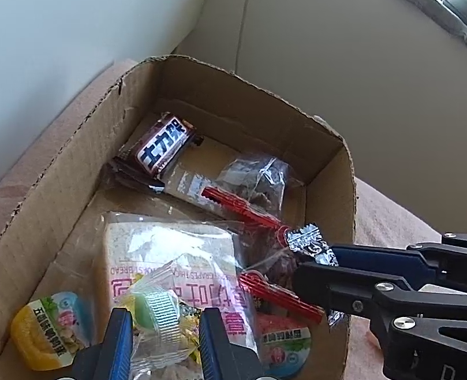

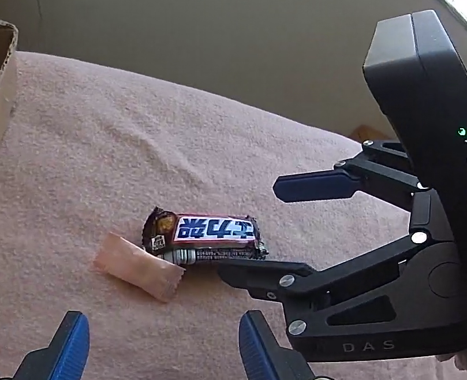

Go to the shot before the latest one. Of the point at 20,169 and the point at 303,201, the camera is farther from the point at 303,201.
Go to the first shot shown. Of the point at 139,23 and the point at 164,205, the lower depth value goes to the point at 164,205.
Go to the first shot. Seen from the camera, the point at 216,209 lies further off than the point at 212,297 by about 7.2 cm.
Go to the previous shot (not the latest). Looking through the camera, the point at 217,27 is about 67.7 cm away.
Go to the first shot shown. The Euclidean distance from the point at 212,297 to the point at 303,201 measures 15.1 cm.
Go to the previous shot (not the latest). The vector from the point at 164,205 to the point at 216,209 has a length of 3.6 cm.
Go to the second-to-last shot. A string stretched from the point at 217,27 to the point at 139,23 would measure 35.3 cm.
